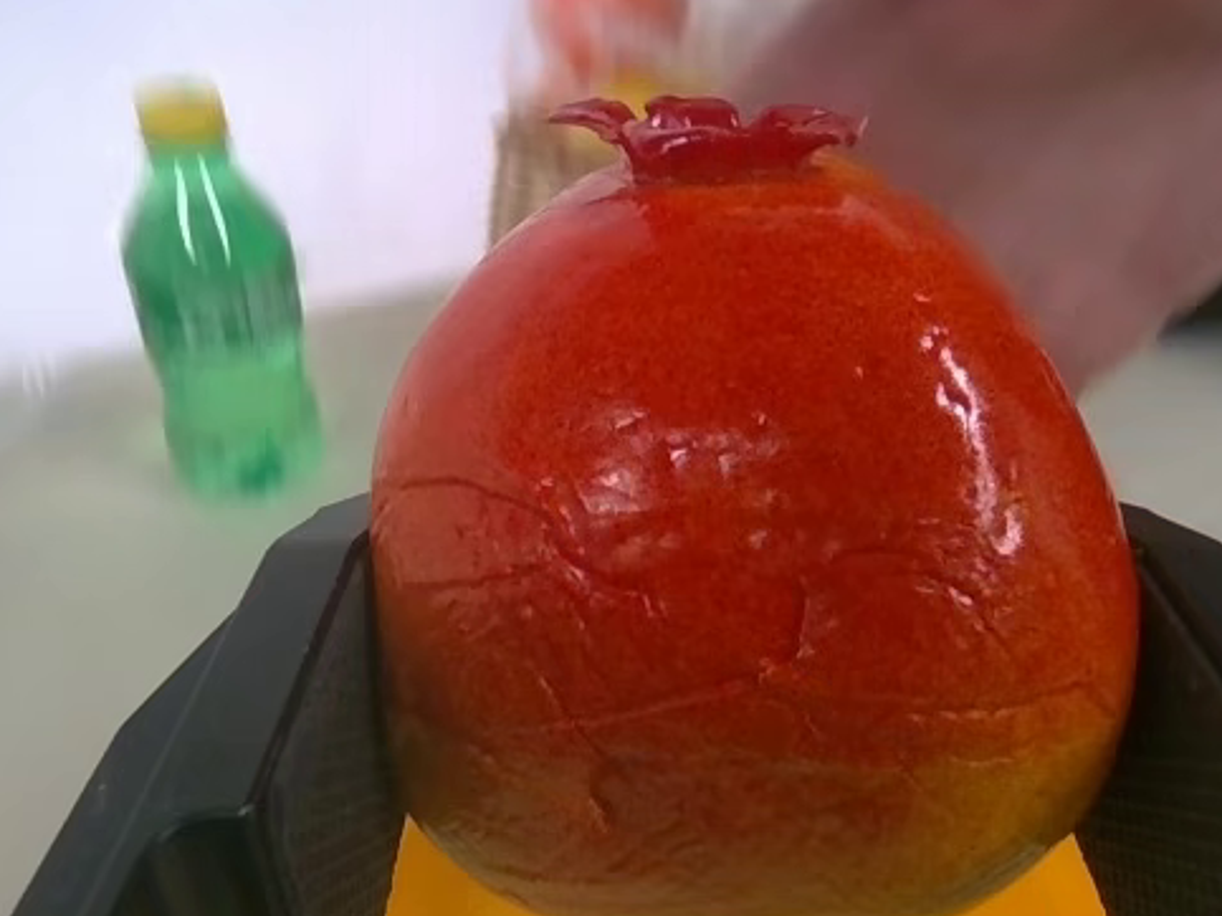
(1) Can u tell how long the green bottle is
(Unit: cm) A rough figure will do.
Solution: I'd guess 16 cm.
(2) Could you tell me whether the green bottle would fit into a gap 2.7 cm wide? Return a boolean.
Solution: false
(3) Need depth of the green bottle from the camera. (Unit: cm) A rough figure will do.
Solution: I'd estimate 38 cm.
